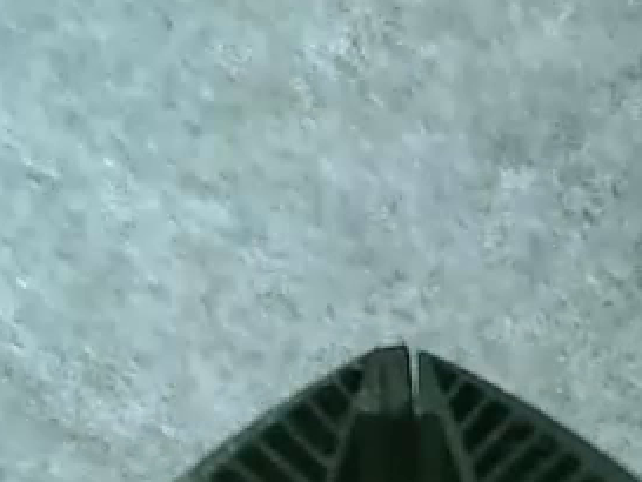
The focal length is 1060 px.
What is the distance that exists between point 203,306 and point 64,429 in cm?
4.2

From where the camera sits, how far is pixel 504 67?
0.208 meters

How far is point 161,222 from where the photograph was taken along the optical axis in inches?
9.31

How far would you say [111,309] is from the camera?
0.787 ft

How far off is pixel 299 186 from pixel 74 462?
78 mm

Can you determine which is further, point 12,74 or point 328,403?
point 12,74

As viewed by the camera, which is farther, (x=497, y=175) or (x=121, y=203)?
(x=121, y=203)

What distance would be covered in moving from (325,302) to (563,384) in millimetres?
52

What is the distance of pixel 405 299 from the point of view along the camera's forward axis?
0.214m

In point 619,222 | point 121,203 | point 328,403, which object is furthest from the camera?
point 121,203

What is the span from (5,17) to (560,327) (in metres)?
0.144

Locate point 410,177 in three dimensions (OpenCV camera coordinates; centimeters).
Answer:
(1.8, -1.3, 21.5)

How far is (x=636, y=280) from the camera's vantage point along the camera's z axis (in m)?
0.198

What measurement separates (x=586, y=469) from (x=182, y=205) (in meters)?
0.145

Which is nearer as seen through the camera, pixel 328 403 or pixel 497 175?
pixel 328 403

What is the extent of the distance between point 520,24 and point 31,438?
5.45 inches

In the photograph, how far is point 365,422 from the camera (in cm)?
12.0

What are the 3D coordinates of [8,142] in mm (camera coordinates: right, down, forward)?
(-69, -22, 250)

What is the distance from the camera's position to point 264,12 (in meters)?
0.229

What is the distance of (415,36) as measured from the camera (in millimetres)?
216

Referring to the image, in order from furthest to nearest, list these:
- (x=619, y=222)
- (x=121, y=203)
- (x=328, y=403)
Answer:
1. (x=121, y=203)
2. (x=619, y=222)
3. (x=328, y=403)

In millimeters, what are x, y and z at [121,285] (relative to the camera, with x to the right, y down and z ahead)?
(-43, 10, 239)

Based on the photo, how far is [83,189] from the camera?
0.243 metres
